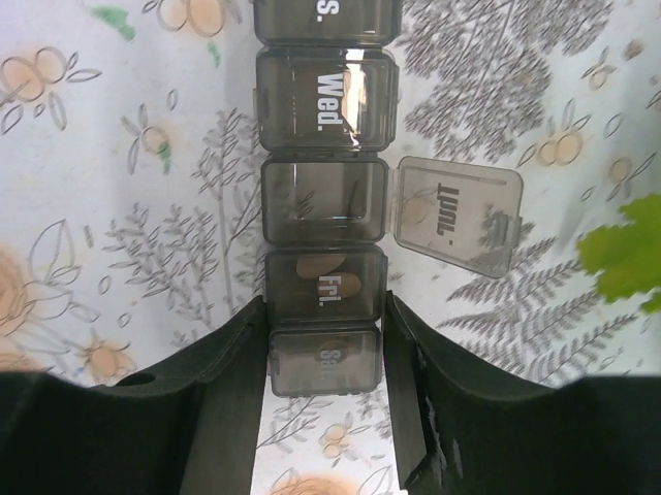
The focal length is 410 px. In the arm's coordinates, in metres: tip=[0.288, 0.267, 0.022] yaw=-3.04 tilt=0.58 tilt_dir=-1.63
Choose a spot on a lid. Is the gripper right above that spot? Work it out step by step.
Lid: at (455, 211)
Where the gripper would land: (327, 304)
Error right in the picture ≈ 0.042 m
Error up in the picture ≈ 0.036 m
Picture right, in the arm's axes = (cos(yaw), sin(yaw)) = (cos(-3.04), sin(-3.04)) = (-0.995, -0.101)
Picture up, in the arm's axes = (-sin(yaw), cos(yaw)) = (0.101, -0.995)
Move = error right · picture right + error up · picture up = 0.042 · (-0.995, -0.101) + 0.036 · (0.101, -0.995) = (-0.038, -0.040) m
New position = tip + move = (0.288, 0.267) + (-0.038, -0.040) = (0.250, 0.227) m
Length of the move = √((-0.038)² + (-0.040)²) = 0.055 m
Lined up (within 0.02 m)? 0.055 ≥ 0.02, so no
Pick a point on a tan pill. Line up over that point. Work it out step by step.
Tan pill: at (311, 267)
Where the gripper would land: (327, 304)
Error right in the picture ≈ -0.006 m
Error up in the picture ≈ 0.020 m
Picture right, in the arm's axes = (cos(yaw), sin(yaw)) = (cos(-3.04), sin(-3.04)) = (-0.995, -0.101)
Picture up, in the arm's axes = (-sin(yaw), cos(yaw)) = (0.101, -0.995)
Move = error right · picture right + error up · picture up = -0.006 · (-0.995, -0.101) + 0.020 · (0.101, -0.995) = (0.008, -0.019) m
New position = tip + move = (0.288, 0.267) + (0.008, -0.019) = (0.296, 0.248) m
Length of the move = √(0.008² + (-0.019)²) = 0.021 m
Lined up already (within 0.02 m)? 0.021 ≥ 0.02, so no
